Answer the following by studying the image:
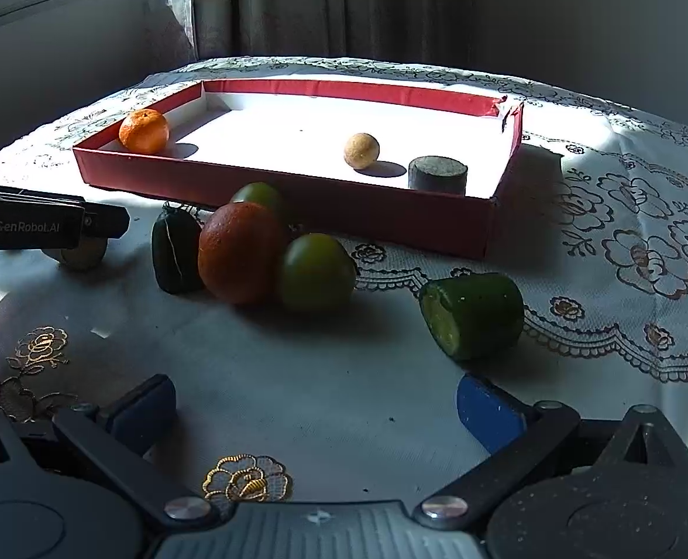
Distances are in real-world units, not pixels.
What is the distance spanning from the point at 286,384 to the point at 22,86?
3.065ft

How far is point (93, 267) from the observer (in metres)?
0.221

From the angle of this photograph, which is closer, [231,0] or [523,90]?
[523,90]

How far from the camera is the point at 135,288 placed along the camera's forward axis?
20.8 cm

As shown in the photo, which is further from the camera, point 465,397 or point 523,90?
point 523,90

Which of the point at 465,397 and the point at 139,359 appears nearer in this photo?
the point at 465,397

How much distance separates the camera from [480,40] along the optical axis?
1141mm

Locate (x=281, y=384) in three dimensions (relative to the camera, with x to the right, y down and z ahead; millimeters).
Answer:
(-24, 40, 162)

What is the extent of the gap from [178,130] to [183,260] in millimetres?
243

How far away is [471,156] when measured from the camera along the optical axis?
31.2 centimetres

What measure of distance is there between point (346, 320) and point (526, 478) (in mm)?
128

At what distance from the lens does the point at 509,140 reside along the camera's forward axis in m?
0.313

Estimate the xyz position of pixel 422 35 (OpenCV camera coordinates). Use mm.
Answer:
(231, -683, 1084)

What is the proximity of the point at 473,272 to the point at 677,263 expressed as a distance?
0.144 metres

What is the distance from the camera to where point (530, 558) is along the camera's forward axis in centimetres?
4.3

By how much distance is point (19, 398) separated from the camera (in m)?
0.145

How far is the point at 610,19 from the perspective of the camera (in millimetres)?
846

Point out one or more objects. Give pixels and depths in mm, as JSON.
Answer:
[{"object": "small tan ball", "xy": [361, 150], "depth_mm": 289}, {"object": "red tray", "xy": [298, 207], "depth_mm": 237}, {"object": "mandarin", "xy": [144, 131], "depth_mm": 318}]
